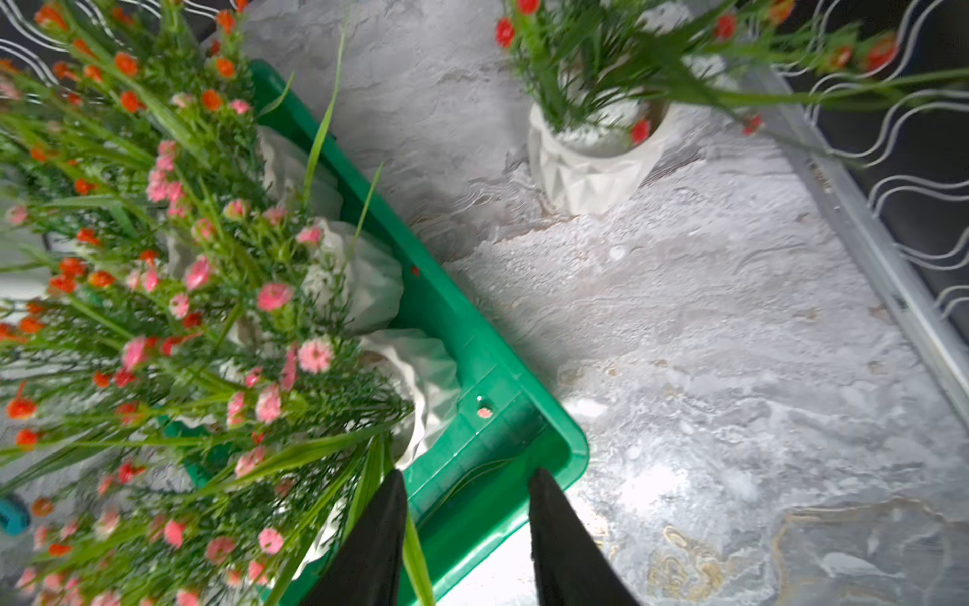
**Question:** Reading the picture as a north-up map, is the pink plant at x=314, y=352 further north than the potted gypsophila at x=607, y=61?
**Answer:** no

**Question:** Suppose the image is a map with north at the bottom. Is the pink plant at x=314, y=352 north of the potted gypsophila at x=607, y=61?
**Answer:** yes

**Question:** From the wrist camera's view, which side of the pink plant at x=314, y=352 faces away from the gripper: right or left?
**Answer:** left

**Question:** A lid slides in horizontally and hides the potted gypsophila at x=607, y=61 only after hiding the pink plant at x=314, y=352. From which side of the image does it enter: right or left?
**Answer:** left

